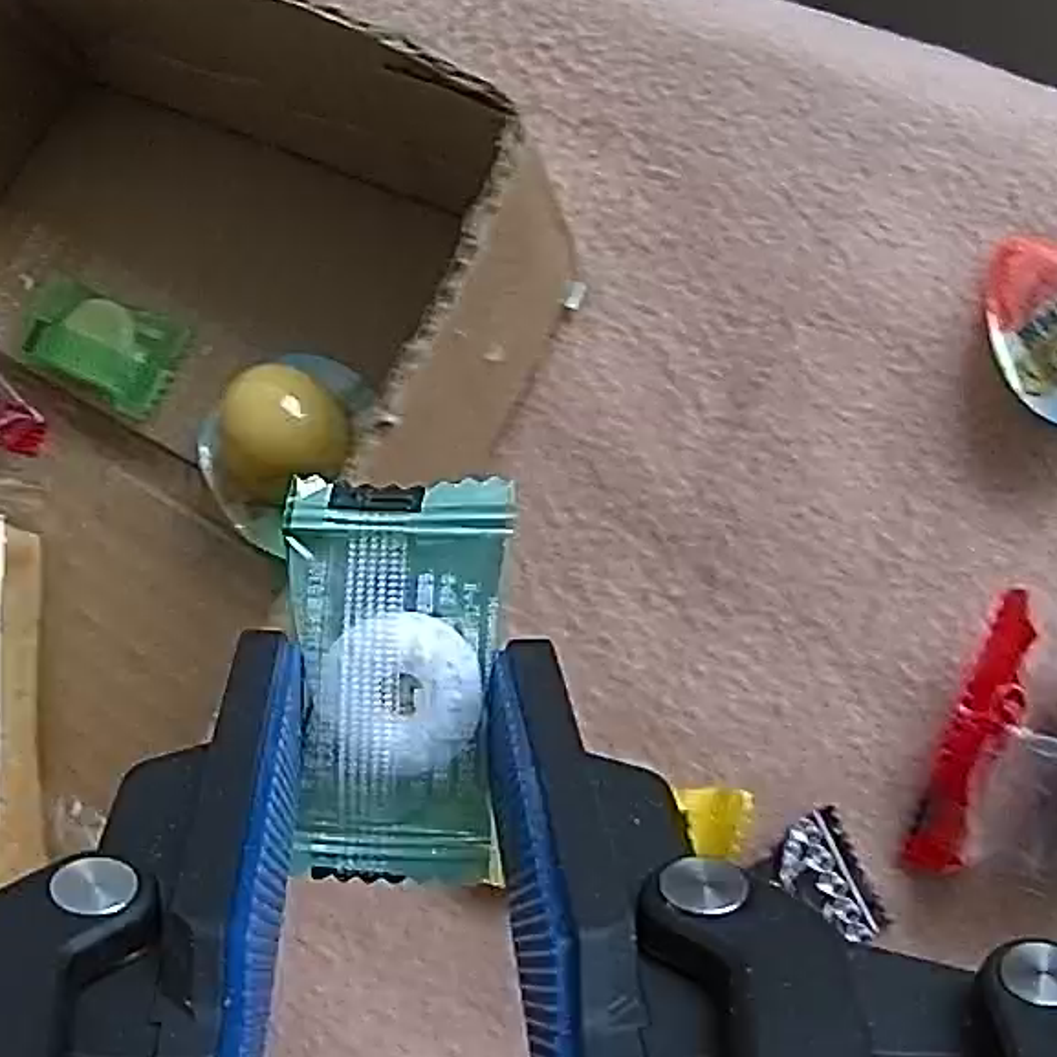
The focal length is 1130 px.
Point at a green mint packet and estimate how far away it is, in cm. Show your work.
Pixel: (398, 570)
Edge pixels: (399, 486), (399, 878)
Size in pixels = 878 - 486 = 392 px
Physical size ≈ 4.3 cm
Depth = focal length · physical size / size in pixels = 1130 · 4.3 / 392 = 12.4 cm
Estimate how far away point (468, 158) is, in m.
0.22
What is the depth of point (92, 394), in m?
0.26
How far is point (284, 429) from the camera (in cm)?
22.6
